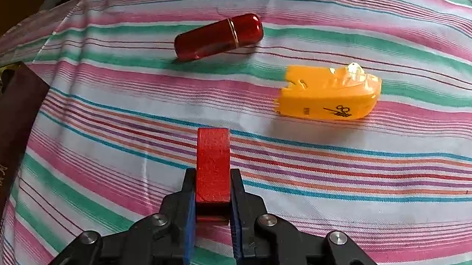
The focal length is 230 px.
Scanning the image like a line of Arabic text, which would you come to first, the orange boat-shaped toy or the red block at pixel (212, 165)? The orange boat-shaped toy.
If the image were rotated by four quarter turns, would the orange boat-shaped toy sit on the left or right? Right.
